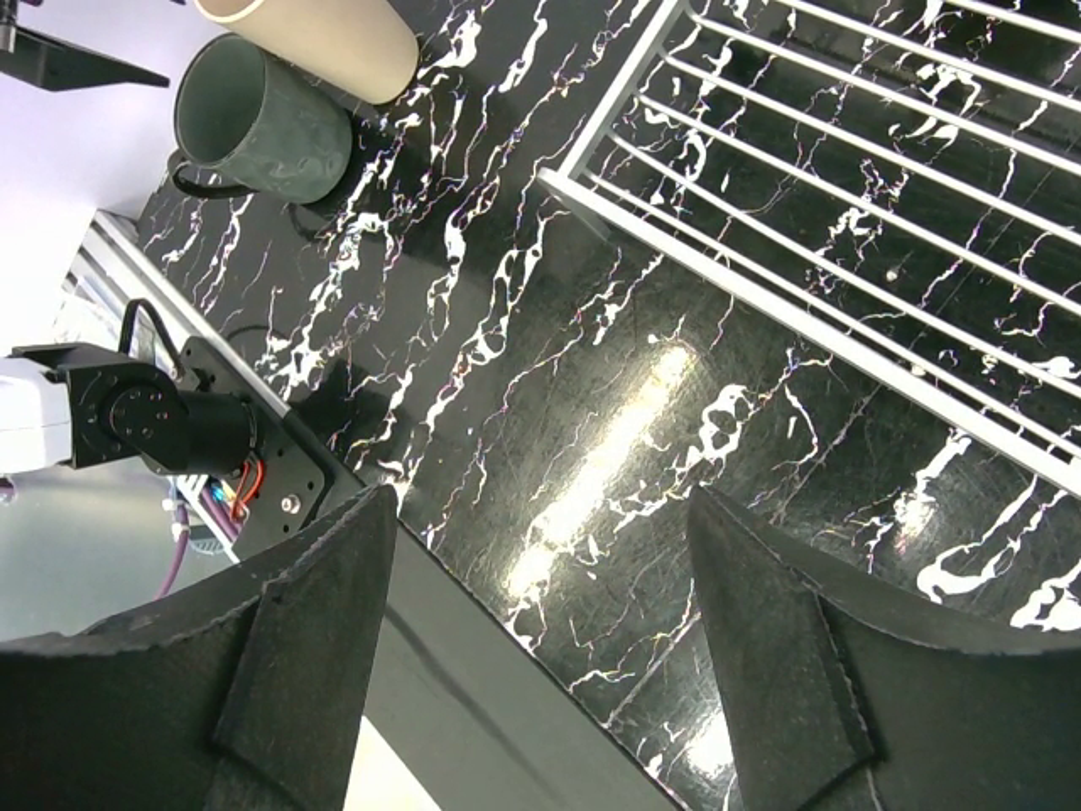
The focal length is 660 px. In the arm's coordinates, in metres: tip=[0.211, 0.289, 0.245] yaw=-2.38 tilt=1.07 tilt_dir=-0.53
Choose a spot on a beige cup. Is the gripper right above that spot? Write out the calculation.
Beige cup: at (355, 43)
Going straight down, the gripper lands at: (741, 497)
Offset right in the image ~ -0.214 m
Offset up in the image ~ 0.293 m
Image right, in the arm's axes = (cos(yaw), sin(yaw)) = (cos(-2.38), sin(-2.38)) = (-0.724, -0.690)
Image up, in the arm's axes = (-sin(yaw), cos(yaw)) = (0.690, -0.724)
Move = offset right * image right + offset up * image up = -0.214 * (-0.724, -0.690) + 0.293 * (0.690, -0.724) = (0.357, -0.064) m
Target = tip + move = (0.211, 0.289) + (0.357, -0.064) = (0.568, 0.225) m
Length of the move = sqrt(0.357**2 + (-0.064)**2) = 0.363 m
Lined up (within 0.02 m)? 0.363 >= 0.02, so no
